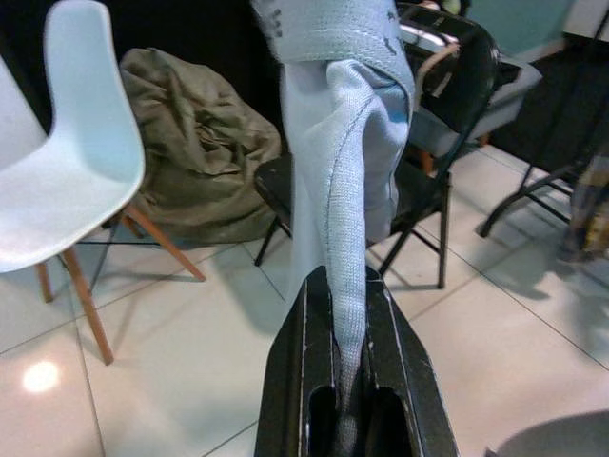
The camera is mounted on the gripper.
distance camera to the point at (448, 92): 83.5 cm
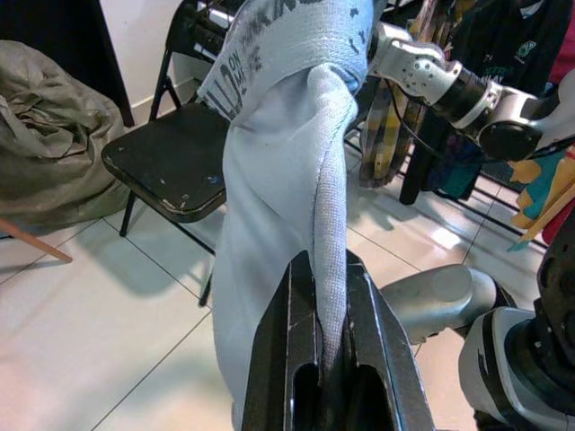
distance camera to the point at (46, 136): 99.5 cm
